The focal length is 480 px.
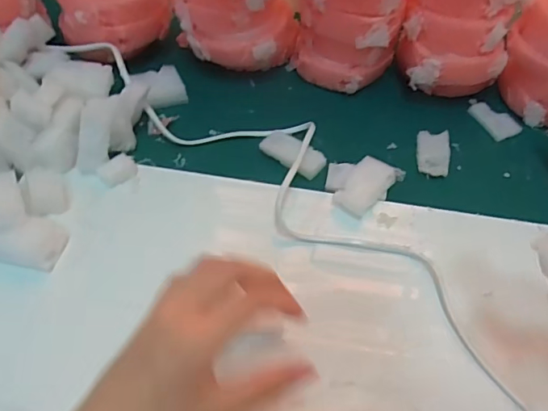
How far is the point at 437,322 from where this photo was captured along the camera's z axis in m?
0.333

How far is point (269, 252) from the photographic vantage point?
0.367m

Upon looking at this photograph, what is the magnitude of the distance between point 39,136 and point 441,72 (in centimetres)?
35.7

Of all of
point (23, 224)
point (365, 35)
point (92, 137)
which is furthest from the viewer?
point (365, 35)

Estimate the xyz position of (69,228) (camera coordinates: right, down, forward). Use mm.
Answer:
(-158, 17, 378)

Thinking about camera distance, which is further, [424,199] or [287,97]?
[287,97]

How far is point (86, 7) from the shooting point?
0.444 meters

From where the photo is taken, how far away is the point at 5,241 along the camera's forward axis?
0.345m

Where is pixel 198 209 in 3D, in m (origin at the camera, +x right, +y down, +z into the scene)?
(-0.063, 0.003, 0.409)

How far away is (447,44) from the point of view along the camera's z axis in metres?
0.441

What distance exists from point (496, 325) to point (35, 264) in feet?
1.074

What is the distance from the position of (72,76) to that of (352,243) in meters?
0.283

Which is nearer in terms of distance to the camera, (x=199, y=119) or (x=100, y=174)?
(x=100, y=174)

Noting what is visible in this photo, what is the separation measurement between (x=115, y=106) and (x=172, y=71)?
0.300 ft

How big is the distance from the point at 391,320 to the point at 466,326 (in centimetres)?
5.3

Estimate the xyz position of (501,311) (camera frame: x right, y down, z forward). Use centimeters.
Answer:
(16.3, 7.6, 33.8)

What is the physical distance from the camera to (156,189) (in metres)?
0.411

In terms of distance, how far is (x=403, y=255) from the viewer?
1.182 feet

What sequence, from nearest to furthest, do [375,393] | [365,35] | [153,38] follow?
[375,393] → [365,35] → [153,38]

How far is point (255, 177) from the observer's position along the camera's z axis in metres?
0.421

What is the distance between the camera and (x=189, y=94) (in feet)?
1.570

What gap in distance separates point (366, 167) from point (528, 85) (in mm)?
198

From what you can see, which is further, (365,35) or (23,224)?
(365,35)
